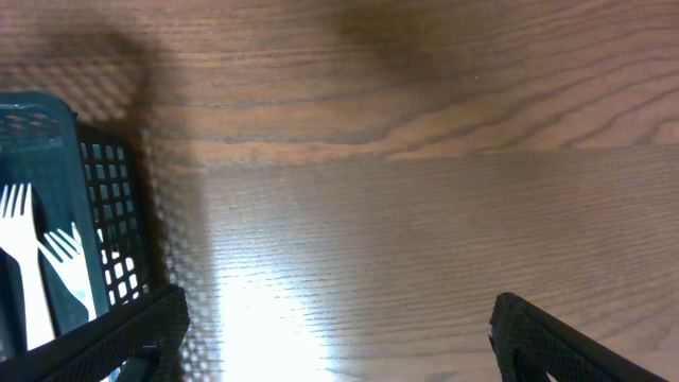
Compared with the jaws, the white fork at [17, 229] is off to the left.
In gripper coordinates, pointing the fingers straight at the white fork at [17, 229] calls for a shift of 9 inches to the left and 2 inches down.
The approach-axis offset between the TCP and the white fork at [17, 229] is 5 inches.
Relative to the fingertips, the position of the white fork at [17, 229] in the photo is higher.
